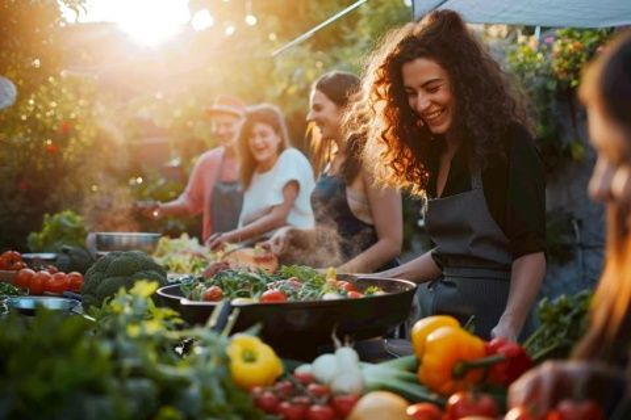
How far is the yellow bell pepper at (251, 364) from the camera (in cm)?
212.3
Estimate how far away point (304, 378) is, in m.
2.180
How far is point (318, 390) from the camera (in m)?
2.094
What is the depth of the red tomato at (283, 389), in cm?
208.8
